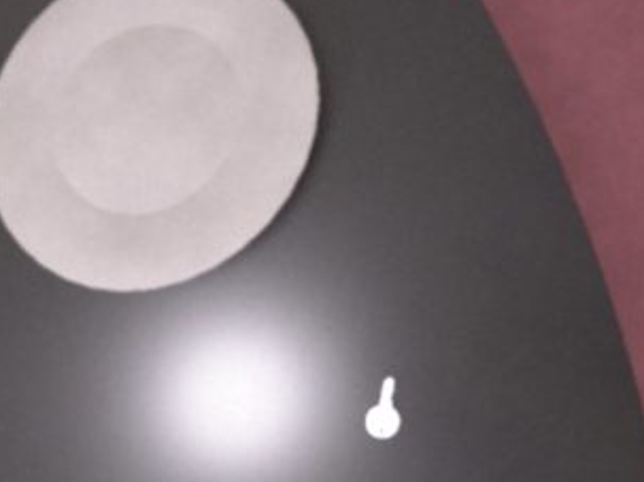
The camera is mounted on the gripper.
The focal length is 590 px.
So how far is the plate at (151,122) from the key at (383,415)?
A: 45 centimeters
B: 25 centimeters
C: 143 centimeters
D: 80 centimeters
B

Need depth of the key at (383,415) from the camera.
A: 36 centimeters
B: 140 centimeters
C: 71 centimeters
A

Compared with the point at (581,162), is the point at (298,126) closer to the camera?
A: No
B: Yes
B

